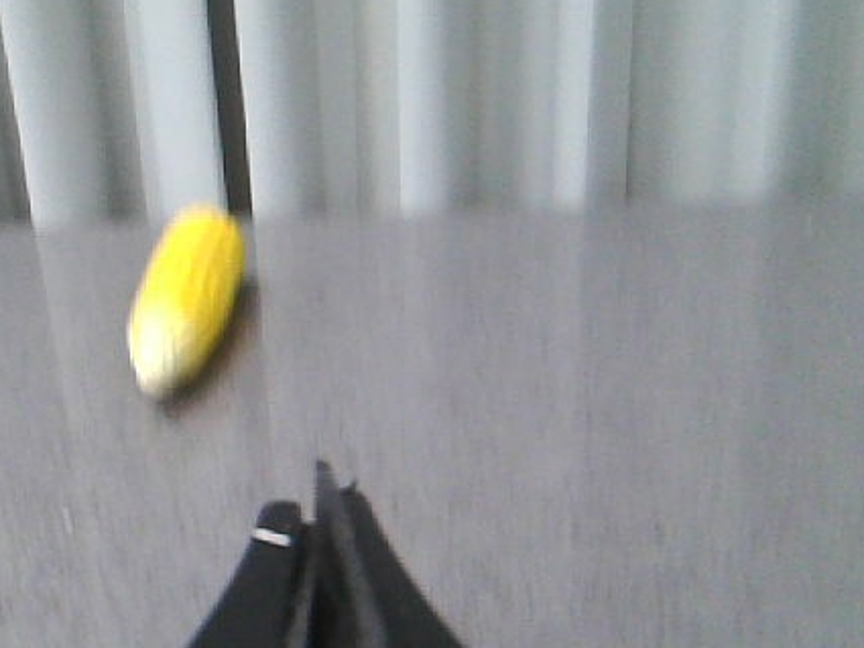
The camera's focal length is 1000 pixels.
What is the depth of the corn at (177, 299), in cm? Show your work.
Actual span: about 4.8 cm
Edge pixels: (141, 285), (228, 319)
Apparent span = sqrt((228 - 141)^2 + (319 - 285)^2) = 93 px
Distance = focal length * actual span / apparent span = 1000 * 4.8 / 93 = 51.6 cm
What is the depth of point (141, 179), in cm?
79.3
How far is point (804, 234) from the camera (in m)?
0.665
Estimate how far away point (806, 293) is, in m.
0.567
